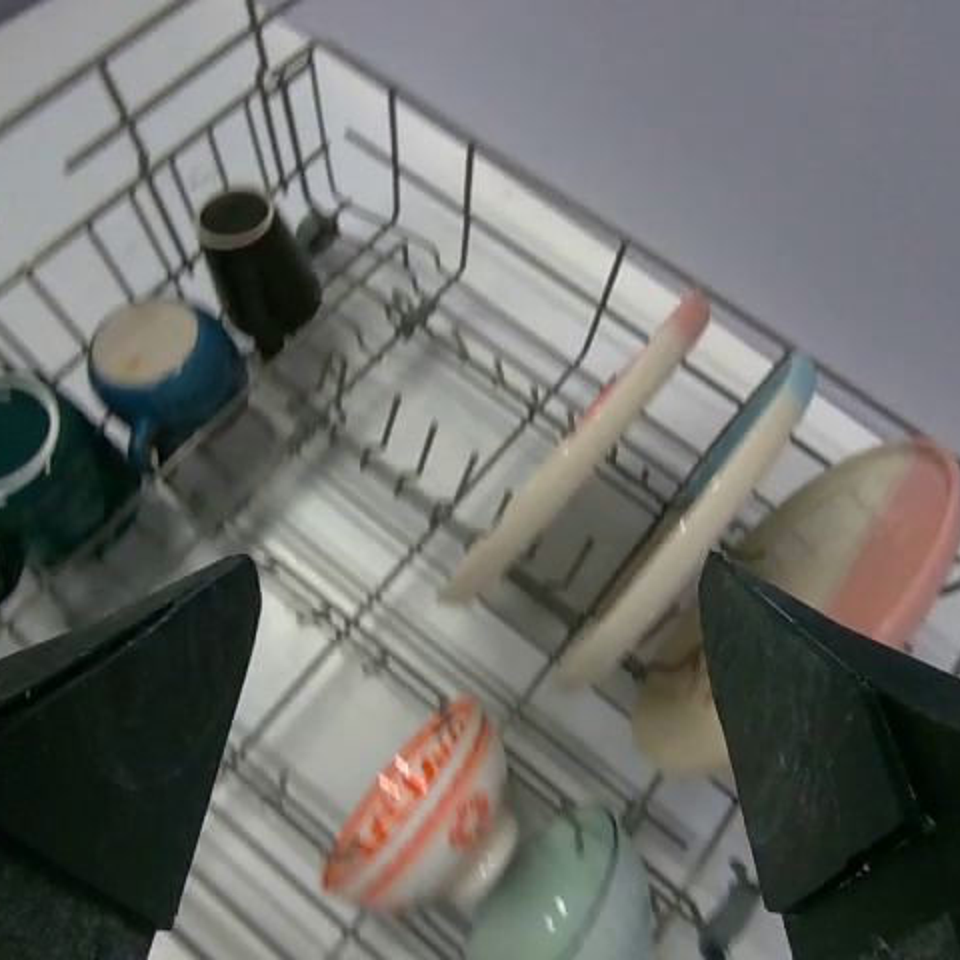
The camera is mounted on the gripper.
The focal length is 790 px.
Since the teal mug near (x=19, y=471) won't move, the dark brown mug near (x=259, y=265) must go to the left in the image to meet it.
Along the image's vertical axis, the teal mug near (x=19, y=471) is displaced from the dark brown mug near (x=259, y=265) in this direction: down.
